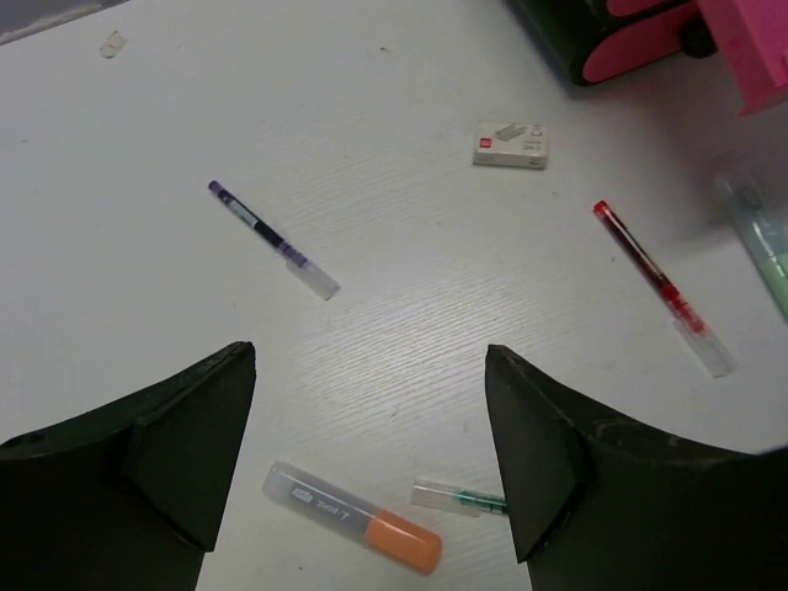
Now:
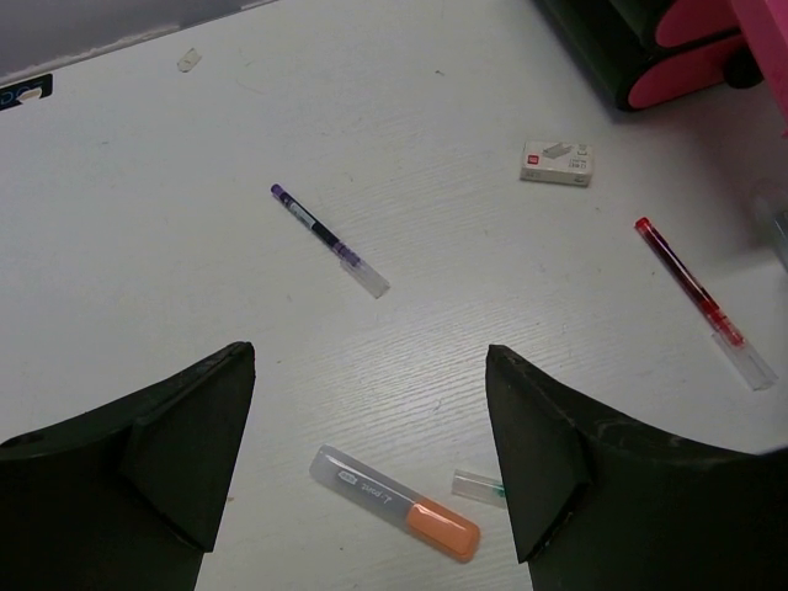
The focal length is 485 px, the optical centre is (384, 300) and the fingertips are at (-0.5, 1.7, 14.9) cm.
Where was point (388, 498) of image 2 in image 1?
[346, 514]
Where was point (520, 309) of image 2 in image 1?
[476, 305]
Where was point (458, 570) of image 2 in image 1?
[421, 582]
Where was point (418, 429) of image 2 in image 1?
[374, 437]
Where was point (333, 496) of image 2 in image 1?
[288, 514]
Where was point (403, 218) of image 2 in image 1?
[351, 212]
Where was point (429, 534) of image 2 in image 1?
[388, 549]
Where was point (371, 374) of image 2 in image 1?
[324, 382]
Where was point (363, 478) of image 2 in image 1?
[319, 494]
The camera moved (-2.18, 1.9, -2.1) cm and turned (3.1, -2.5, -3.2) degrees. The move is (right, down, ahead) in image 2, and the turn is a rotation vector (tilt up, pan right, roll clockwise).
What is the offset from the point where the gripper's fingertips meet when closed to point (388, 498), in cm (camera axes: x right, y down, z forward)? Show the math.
Match in image 1: (346, 514)
Lens distortion: small
With the camera's turn undone = (346, 514) rotated by (-3.1, 2.5, 3.2) degrees = (354, 543)
Disparity in y = 543 − 498 = 45 px
Pixels from centre = 543 − 300 = 243 px
Depth = (focal length × move down − pixels from centre × move ahead) ÷ disparity = (485 × 1.9 − 243 × (-2.1)) ÷ 45 = (921.5 − (-510.3)) ÷ 45 = 1431.8 ÷ 45 = 31.8 cm
Right of the camera = (x − centre x) × depth ÷ focal length = (388 − 384) × 31.8 ÷ 485 = 0.3 cm
Down from the camera = (y − centre y) × depth ÷ focal length = (498 − 300) × 31.8 ÷ 485 = 13.0 cm
Offset = (right, down, depth) − fingertips = (0.3, 13.0, 31.8) − (-0.5, 1.7, 14.9) = (0.8, 11.3, 16.9) cm
If I closed now, would that point be between the fingertips? no
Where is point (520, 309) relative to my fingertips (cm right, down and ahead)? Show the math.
Match in image 1: (476, 305)
Lens distortion: small
With the camera's turn undone = (476, 305) rotated by (-3.1, 2.5, 3.2) degrees = (497, 337)
Disparity in y = 337 − 309 = 28 px
Pixels from centre = 337 − 300 = 37 px
Depth = (focal length × move down − pixels from centre × move ahead) ÷ disparity = (485 × 1.9 − 37 × (-2.1)) ÷ 28 = (921.5 − (-77.7)) ÷ 28 = 999.2 ÷ 28 = 35.7 cm
Right of the camera = (x − centre x) × depth ÷ focal length = (520 − 384) × 35.7 ÷ 485 = 10.0 cm
Down from the camera = (y − centre y) × depth ÷ focal length = (309 − 300) × 35.7 ÷ 485 = 0.7 cm
Offset = (right, down, depth) − fingertips = (10.0, 0.7, 35.7) − (-0.5, 1.7, 14.9) = (10.5, -1.0, 20.8) cm
If I closed now, would that point be between the fingertips? no
